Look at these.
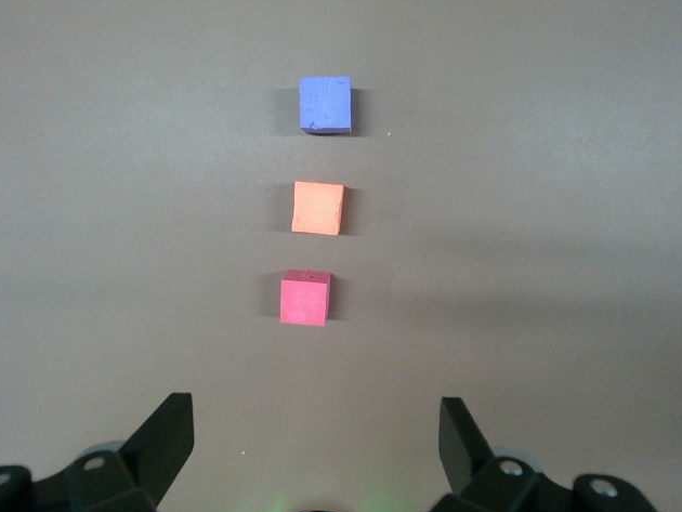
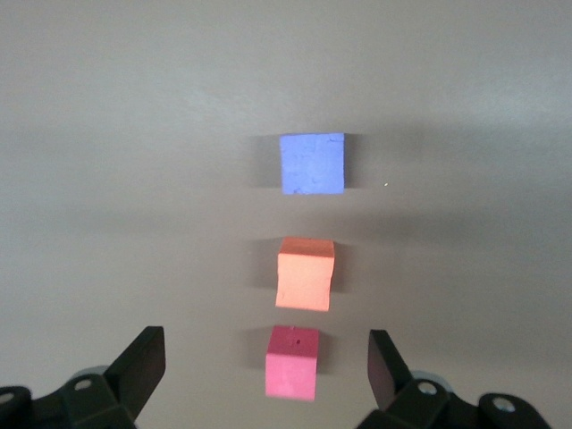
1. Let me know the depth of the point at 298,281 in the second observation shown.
~375 millimetres
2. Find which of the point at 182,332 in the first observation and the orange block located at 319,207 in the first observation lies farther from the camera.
the point at 182,332 in the first observation
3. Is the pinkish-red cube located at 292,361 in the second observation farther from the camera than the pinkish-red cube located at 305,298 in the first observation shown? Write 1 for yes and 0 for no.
0
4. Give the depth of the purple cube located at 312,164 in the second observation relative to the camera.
~340 millimetres
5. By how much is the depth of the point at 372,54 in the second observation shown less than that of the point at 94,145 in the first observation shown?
218 millimetres
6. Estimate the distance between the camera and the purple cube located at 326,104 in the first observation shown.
~501 millimetres
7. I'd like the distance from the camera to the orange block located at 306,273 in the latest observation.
~371 millimetres
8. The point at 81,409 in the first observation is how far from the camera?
~655 millimetres
